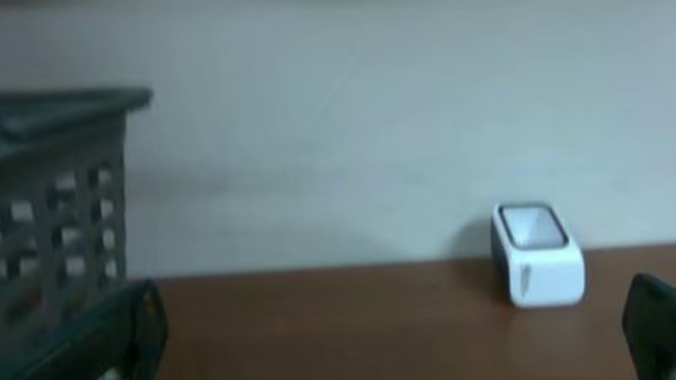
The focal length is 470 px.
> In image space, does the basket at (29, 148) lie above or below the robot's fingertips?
In the photo, the basket at (29, 148) is above the robot's fingertips.
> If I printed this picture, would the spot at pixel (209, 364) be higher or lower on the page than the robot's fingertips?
In the picture, the spot at pixel (209, 364) appears lower than the robot's fingertips.
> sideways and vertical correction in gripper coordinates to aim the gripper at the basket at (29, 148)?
Aligning the claw with the basket at (29, 148) in the gripper's own frame takes 17.7 cm left and 3.1 cm down.
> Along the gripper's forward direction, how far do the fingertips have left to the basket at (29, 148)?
The fingertips would draw even with the basket after a forward move of 12.7 cm.
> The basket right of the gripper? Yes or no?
No.
